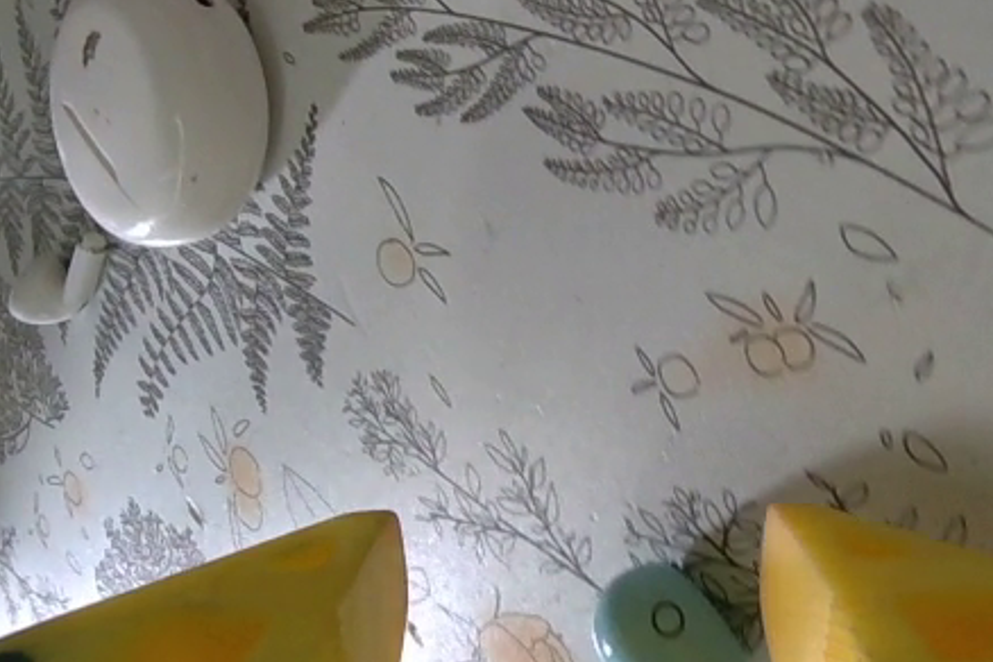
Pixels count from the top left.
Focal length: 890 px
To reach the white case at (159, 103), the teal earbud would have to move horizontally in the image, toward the left.
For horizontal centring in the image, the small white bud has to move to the right.
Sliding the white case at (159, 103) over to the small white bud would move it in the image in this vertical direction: down.
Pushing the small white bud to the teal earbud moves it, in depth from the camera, closer
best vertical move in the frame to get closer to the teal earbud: down
